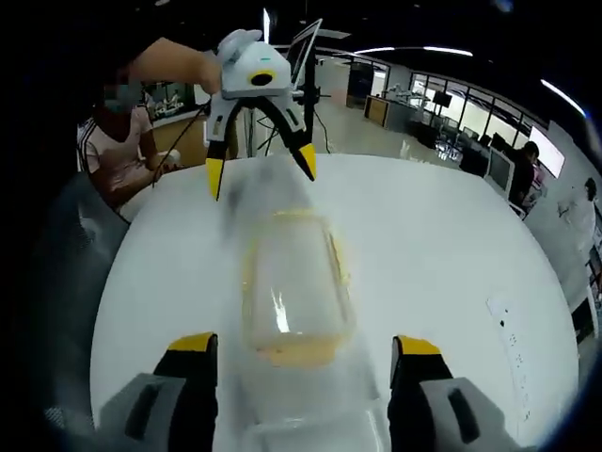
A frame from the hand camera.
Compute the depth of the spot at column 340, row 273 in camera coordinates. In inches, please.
Looks like 9.0 inches.

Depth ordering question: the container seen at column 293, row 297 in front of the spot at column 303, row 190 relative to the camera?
Yes

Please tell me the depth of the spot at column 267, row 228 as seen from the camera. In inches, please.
Estimated at 10.9 inches.

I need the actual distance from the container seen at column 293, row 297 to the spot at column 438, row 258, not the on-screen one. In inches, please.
Around 8.9 inches, point to point.

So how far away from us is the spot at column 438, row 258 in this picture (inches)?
About 10.0 inches.

